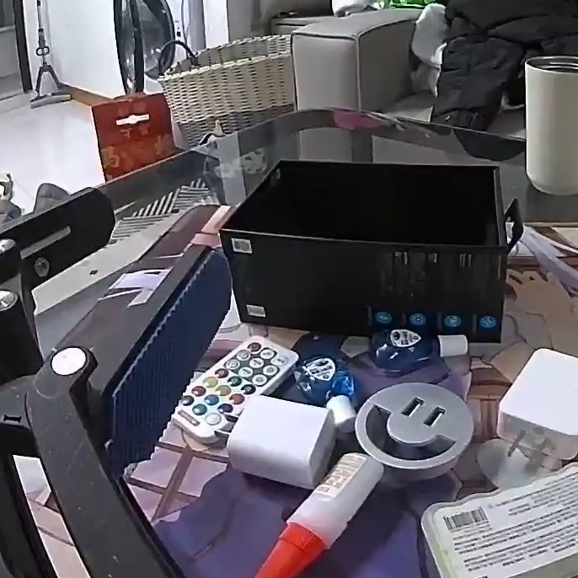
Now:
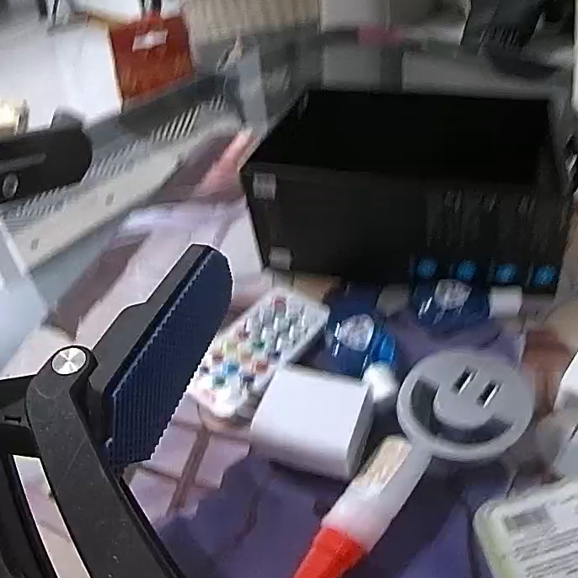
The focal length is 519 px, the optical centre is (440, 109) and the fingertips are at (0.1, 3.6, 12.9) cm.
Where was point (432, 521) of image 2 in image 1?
[384, 526]
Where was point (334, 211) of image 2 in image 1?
[300, 266]
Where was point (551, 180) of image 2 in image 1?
[494, 239]
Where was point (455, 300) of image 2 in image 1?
[407, 342]
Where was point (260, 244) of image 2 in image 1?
[238, 300]
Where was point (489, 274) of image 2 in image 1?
[438, 322]
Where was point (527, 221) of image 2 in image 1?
[466, 272]
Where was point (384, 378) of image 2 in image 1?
[344, 407]
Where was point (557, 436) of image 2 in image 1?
[497, 457]
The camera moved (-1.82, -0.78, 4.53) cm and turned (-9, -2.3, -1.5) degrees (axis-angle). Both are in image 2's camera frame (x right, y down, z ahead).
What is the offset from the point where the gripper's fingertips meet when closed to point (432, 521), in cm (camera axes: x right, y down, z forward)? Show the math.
Match in image 1: (384, 526)
Lens distortion: significant, but it mostly cancels in the depth
With the camera's turn undone = (384, 526) rotated by (9, 2.3, 1.5) degrees = (401, 404)
Disparity in y = 404 − 521 = -117 px
Pixels from centre = 404 − 109 = 295 px
Depth = (focal length × move down − pixels from centre × move ahead) / disparity = (519 × (-0.78) − 295 × 4.53) / (-117) = (-404.82 − 1336.35) / (-117) = -1741.17 / (-117) = 14.9 cm
Right of the camera ≈ -0.3 cm
Down from the camera ≈ 15.5 cm
From the fingertips = (right, down, depth) − fingertips = (-0.3, 15.5, 14.9) − (0.1, 3.6, 12.9) = (-0.4, 11.9, 2.0) cm
Between the fingers? no
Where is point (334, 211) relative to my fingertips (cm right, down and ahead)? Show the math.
Match in image 1: (300, 266)
Lens distortion: too large to triangulate
Estimated depth ≈ 25.8 cm
Right of the camera ≈ -5.5 cm
Down from the camera ≈ 5.3 cm
From the fingertips = (right, down, depth) − fingertips = (-5.5, 5.3, 25.8) − (0.1, 3.6, 12.9) = (-5.6, 1.7, 12.9) cm
Between the fingers? no
